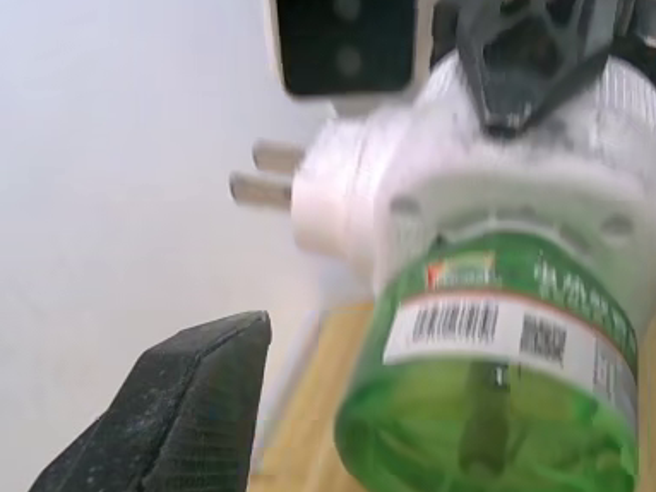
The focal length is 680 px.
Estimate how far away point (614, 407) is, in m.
0.09
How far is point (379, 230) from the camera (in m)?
0.12
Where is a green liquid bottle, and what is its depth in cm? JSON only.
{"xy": [543, 384], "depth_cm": 8.3}
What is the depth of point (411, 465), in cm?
9.6
